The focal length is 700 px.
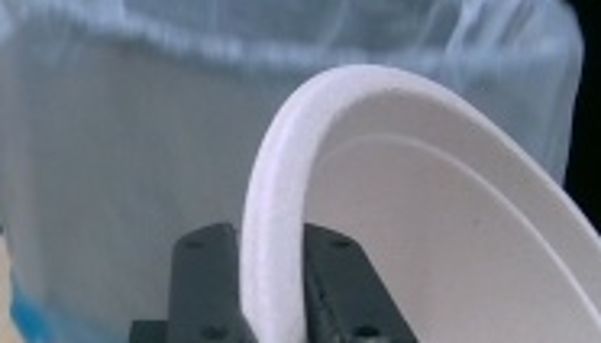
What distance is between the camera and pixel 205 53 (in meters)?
0.204

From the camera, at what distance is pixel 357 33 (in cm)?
40.1

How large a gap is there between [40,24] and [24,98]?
1.30 inches

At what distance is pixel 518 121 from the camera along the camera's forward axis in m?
0.249

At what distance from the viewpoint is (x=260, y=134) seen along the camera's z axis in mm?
216

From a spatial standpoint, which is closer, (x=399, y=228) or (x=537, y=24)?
(x=399, y=228)

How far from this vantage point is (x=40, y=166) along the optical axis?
0.829 feet

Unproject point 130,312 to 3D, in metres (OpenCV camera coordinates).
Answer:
(-0.068, 0.056, 0.270)

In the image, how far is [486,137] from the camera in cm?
20.4

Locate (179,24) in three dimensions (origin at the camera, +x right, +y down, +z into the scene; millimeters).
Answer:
(-69, -82, 397)

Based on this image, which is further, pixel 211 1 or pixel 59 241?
pixel 211 1

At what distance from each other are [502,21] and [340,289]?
270 mm

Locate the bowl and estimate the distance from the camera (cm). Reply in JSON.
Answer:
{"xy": [463, 321], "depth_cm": 21.4}

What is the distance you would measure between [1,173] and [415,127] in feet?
0.562

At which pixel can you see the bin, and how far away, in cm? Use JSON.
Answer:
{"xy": [221, 108], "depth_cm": 21.3}

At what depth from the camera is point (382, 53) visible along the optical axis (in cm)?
39.8

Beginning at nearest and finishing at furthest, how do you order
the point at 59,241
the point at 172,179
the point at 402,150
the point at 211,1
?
the point at 402,150
the point at 172,179
the point at 59,241
the point at 211,1

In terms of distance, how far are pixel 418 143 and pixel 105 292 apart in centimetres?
14.3

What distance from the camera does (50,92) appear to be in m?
0.230
